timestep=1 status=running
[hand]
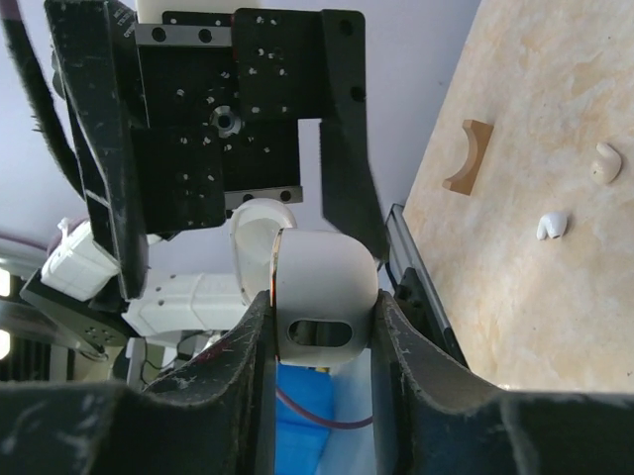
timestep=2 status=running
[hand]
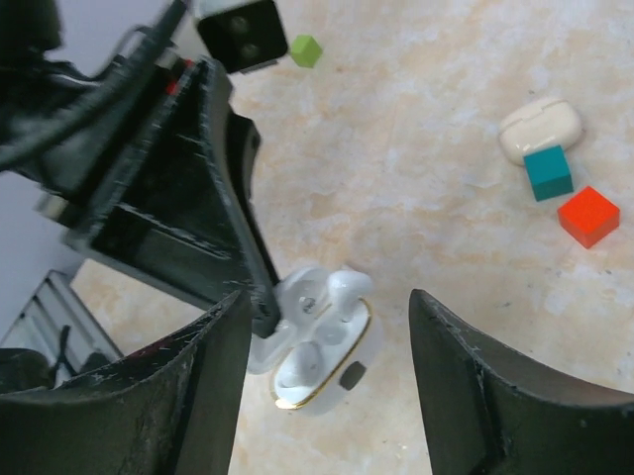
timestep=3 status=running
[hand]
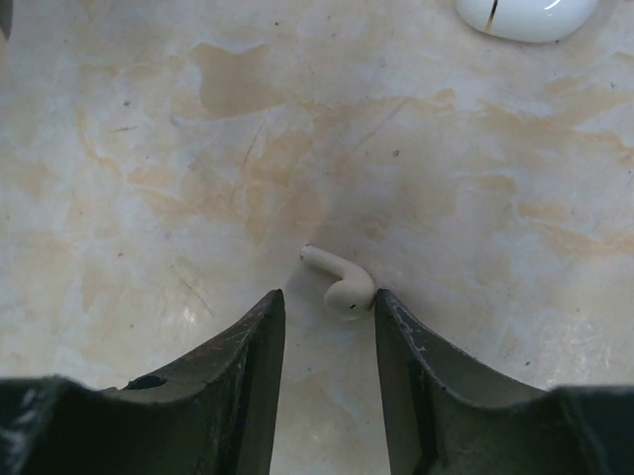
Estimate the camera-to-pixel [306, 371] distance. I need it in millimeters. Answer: Around 157 millimetres.
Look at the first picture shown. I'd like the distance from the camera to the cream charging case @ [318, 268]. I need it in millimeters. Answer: Maybe 118 millimetres.
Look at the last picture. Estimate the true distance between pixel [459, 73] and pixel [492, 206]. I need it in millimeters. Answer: It's about 48 millimetres.
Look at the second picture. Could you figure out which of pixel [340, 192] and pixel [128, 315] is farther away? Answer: Pixel [128, 315] lies farther out.
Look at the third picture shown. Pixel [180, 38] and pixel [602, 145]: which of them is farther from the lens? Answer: Probably pixel [180, 38].
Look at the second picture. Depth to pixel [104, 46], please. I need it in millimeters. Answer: Around 573 millimetres.
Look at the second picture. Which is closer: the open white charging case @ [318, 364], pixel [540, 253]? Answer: It looks like the open white charging case @ [318, 364] is nearer.
